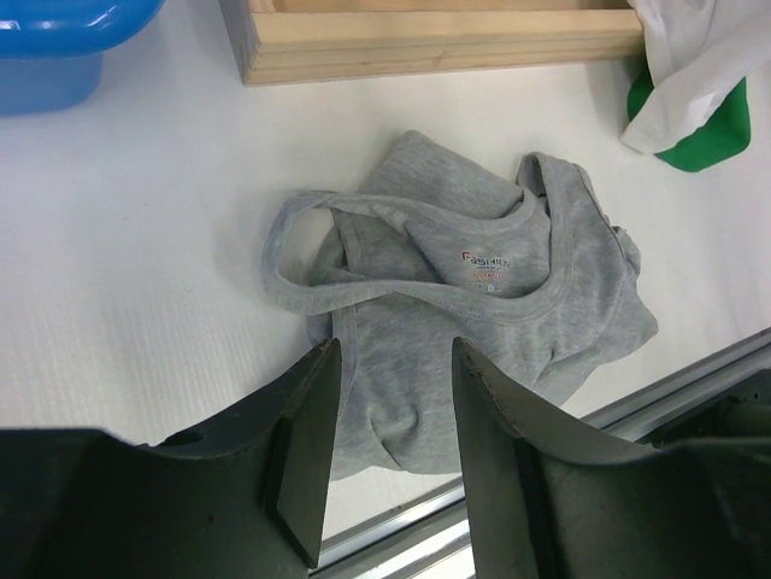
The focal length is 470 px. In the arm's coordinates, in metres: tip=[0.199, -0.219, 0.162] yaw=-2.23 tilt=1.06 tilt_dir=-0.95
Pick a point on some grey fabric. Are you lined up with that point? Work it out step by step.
Grey fabric: at (446, 250)
Where the gripper would land if lowered straight down: (285, 348)
Error right in the picture ≈ 0.083 m
Error up in the picture ≈ 0.058 m
Picture right, in the arm's axes = (cos(yaw), sin(yaw)) = (cos(-2.23), sin(-2.23)) = (-0.612, -0.790)
Picture up, in the arm's axes = (-sin(yaw), cos(yaw)) = (0.790, -0.612)
Move = error right × picture right + error up × picture up = 0.083 × (-0.612, -0.790) + 0.058 × (0.790, -0.612) = (-0.005, -0.101) m
Goal = tip + move = (0.199, -0.219) + (-0.005, -0.101) = (0.194, -0.320) m
Distance to move = √((-0.005)² + (-0.101)²) = 0.101 m
Lined up (within 0.02 m)? 0.101 ≥ 0.02, so no
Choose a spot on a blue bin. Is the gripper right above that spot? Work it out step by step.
Blue bin: at (54, 41)
Where the gripper would land if lowered straight down: (285, 348)
Error right in the picture ≈ -0.100 m
Error up in the picture ≈ 0.090 m
Picture right, in the arm's axes = (cos(yaw), sin(yaw)) = (cos(-2.23), sin(-2.23)) = (-0.612, -0.790)
Picture up, in the arm's axes = (-sin(yaw), cos(yaw)) = (0.790, -0.612)
Move = error right × picture right + error up × picture up = -0.100 × (-0.612, -0.790) + 0.090 × (0.790, -0.612) = (0.132, 0.024) m
Goal = tip + move = (0.199, -0.219) + (0.132, 0.024) = (0.331, -0.195) m
Distance to move = √(0.132² + 0.024²) = 0.134 m
Lined up (within 0.02 m)? 0.134 ≥ 0.02, so no
